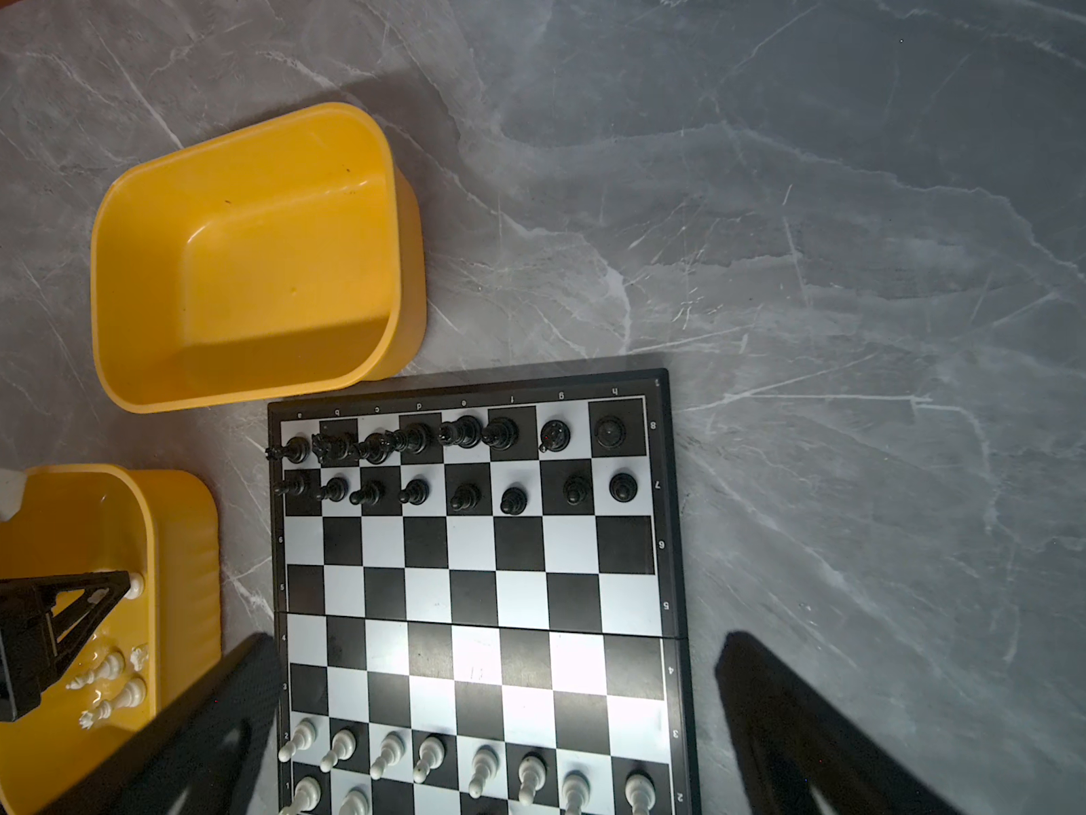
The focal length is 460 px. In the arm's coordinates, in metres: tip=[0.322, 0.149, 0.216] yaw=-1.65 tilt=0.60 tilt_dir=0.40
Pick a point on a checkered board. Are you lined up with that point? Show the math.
Checkered board: at (478, 626)
Where the gripper would land if lowered straight down: (587, 504)
Gap right in the image ~ -0.068 m
Gap up in the image ~ -0.075 m
Image right, in the arm's axes = (cos(yaw), sin(yaw)) = (cos(-1.65), sin(-1.65)) = (-0.079, -0.997)
Image up, in the arm's axes = (-sin(yaw), cos(yaw)) = (0.997, -0.079)
Move = gap right * image right + gap up * image up = -0.068 * (-0.079, -0.997) + (-0.075) * (0.997, -0.079) = (-0.069, 0.074) m
Target = tip + move = (0.322, 0.149) + (-0.069, 0.074) = (0.253, 0.223) m
Distance to move = sqrt((-0.069)**2 + 0.074**2) = 0.101 m
Lined up (within 0.02 m)? 0.101 >= 0.02, so no
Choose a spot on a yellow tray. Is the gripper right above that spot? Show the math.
Yellow tray: at (261, 278)
Where the gripper would land if lowered straight down: (587, 504)
Gap right in the image ~ -0.253 m
Gap up in the image ~ 0.152 m
Image right, in the arm's axes = (cos(yaw), sin(yaw)) = (cos(-1.65), sin(-1.65)) = (-0.079, -0.997)
Image up, in the arm's axes = (-sin(yaw), cos(yaw)) = (0.997, -0.079)
Move = gap right * image right + gap up * image up = -0.253 * (-0.079, -0.997) + 0.152 * (0.997, -0.079) = (0.172, 0.240) m
Target = tip + move = (0.322, 0.149) + (0.172, 0.240) = (0.494, 0.389) m
Distance to move = sqrt(0.172**2 + 0.240**2) = 0.295 m
Lined up (within 0.02 m)? 0.295 >= 0.02, so no
